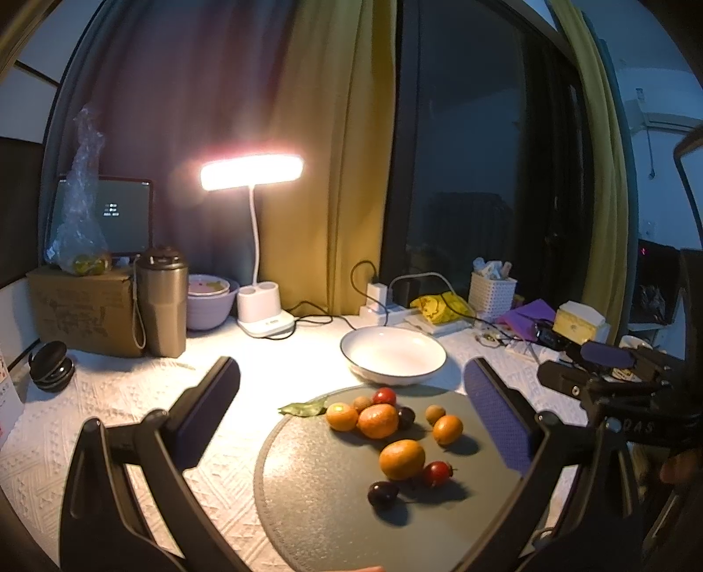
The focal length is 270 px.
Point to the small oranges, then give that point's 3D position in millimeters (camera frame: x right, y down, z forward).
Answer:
(378, 419), at (30, 139, 251)

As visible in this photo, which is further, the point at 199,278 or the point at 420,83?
the point at 420,83

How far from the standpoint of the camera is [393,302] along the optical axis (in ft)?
2.142

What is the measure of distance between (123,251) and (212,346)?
25.7 cm

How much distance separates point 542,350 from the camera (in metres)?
0.415

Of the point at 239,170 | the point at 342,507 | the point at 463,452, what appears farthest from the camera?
the point at 239,170

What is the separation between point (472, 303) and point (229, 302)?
0.586 meters

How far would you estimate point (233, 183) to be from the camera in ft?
1.144

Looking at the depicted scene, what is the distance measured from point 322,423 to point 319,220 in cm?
37.4

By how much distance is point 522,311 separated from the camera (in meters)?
0.578

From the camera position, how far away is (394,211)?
650 millimetres

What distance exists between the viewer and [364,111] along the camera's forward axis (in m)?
0.468

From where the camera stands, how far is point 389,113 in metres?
0.453

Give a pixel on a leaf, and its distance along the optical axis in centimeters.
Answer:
(303, 408), 30.1 centimeters

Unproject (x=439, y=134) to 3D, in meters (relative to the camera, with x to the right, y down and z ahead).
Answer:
(0.255, -0.425, 0.654)

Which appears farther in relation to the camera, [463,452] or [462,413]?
[462,413]

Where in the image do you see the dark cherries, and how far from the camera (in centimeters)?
[383, 494], 17.0 centimeters

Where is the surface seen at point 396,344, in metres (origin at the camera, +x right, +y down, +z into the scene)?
(0.086, 0.113, 0.487)

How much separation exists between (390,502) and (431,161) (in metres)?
0.742

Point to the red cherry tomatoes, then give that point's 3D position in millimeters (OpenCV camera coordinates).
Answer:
(436,472), at (78, 170, 190)

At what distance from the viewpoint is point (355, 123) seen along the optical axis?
47.7 centimetres

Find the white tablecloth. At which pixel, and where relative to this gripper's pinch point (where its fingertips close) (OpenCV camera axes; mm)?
(132, 396), offset (-279, 109, 108)
